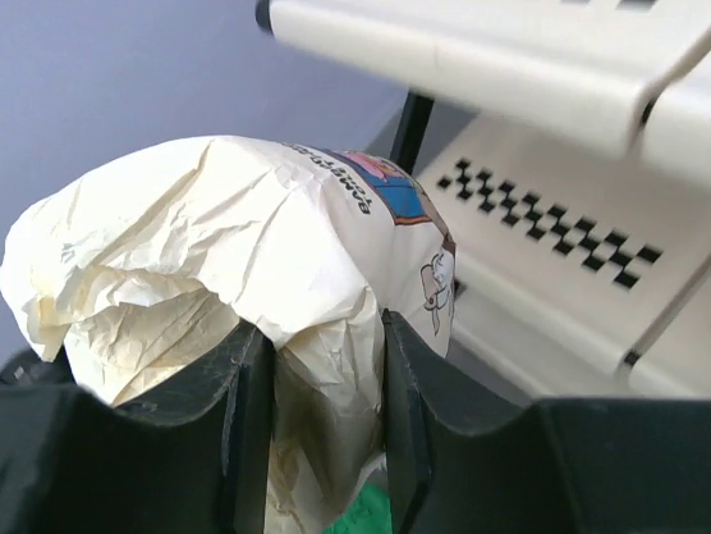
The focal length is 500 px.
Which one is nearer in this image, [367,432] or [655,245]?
[367,432]

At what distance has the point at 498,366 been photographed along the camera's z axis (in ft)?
1.81

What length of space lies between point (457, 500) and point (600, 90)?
156 millimetres

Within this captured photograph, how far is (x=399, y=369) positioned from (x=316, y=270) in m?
0.03

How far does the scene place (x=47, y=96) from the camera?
548 millimetres

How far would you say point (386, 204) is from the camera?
153 millimetres

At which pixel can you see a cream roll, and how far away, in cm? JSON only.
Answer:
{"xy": [223, 274], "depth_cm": 12.5}

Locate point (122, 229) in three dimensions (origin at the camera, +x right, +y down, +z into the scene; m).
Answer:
(-0.061, -0.010, 0.127)

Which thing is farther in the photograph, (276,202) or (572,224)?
(572,224)

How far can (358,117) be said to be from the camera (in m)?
0.90

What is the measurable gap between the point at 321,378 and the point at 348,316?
0.02 meters

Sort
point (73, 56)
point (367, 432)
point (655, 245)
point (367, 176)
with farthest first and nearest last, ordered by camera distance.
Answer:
point (73, 56) > point (655, 245) > point (367, 176) > point (367, 432)

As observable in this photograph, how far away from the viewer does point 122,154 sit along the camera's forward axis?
63.2 cm

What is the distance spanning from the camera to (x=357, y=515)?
0.43 m

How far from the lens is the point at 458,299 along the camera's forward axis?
0.61 meters

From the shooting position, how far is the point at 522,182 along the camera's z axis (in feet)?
1.36

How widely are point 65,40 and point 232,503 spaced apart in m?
0.62

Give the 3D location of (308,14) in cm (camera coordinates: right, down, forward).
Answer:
(-2.6, -14.1, 27.7)
